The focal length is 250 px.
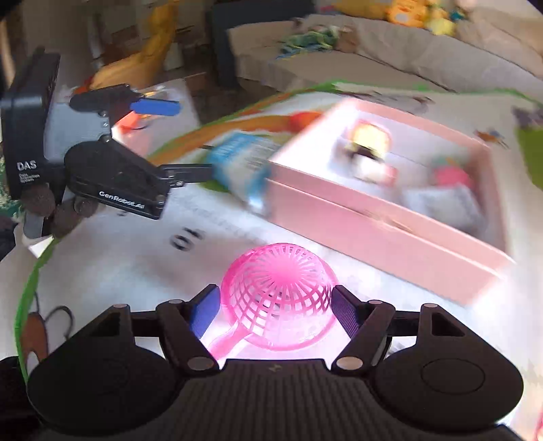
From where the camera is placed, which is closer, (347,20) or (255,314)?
(255,314)

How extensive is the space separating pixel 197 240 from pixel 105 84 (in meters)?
1.992

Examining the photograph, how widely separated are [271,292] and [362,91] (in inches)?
29.16

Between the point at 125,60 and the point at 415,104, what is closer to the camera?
the point at 415,104

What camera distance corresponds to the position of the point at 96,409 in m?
0.032

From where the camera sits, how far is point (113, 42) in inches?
107.87

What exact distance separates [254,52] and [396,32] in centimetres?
98.7

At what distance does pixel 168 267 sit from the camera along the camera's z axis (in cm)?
21.3

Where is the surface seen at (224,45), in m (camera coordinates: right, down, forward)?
(-0.425, -1.542, 1.700)

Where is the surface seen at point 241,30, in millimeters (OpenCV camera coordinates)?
(-268, -1600, 1581)

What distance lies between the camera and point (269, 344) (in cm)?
11.7

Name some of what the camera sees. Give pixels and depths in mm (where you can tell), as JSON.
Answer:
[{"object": "cartoon play mat", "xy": [119, 258], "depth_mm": 222}, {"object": "pink mesh strainer", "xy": [278, 292]}, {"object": "packet", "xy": [238, 162], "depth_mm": 246}]

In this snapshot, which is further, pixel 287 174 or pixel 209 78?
pixel 209 78

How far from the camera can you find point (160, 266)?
0.703 feet

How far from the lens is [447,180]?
23.6cm

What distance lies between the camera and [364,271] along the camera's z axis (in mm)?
199

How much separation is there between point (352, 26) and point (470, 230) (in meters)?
1.679

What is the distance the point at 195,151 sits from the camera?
352 mm
